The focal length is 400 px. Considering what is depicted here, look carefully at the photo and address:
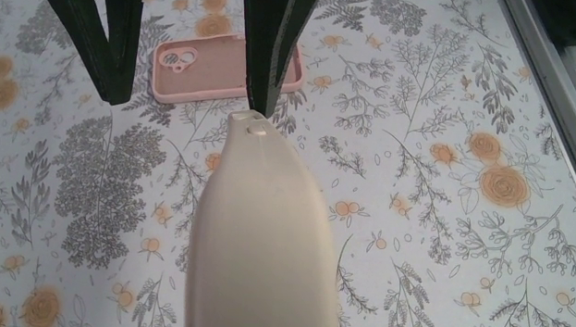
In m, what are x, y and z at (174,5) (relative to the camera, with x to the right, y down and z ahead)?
(-0.134, -0.185, 0.465)

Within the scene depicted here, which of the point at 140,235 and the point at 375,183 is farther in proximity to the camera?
the point at 375,183

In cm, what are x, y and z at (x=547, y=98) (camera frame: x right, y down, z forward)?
(24.6, -6.1, 40.6)

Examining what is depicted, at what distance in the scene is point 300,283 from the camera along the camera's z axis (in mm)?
60

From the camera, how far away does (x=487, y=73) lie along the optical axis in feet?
1.380

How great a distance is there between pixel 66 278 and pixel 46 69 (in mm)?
237

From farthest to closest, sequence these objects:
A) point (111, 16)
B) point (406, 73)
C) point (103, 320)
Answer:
point (406, 73) → point (103, 320) → point (111, 16)

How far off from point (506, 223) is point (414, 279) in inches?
3.68

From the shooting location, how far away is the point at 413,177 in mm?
361

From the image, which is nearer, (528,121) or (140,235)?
(140,235)

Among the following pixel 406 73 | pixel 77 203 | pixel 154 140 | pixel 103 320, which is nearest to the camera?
pixel 103 320

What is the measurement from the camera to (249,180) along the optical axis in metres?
0.069

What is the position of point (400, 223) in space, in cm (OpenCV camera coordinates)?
(9.2, 5.0, 34.0)

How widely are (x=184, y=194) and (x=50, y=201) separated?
0.122 meters

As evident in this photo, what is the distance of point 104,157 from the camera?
36.3cm

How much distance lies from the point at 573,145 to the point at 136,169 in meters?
0.395

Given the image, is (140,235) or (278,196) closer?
(278,196)

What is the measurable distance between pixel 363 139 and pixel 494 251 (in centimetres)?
14.1

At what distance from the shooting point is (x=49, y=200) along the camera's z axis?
0.340m

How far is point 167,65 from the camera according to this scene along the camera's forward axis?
0.416m

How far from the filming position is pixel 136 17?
19.3 cm

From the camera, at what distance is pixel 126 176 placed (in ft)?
1.161

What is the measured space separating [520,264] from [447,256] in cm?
5.6
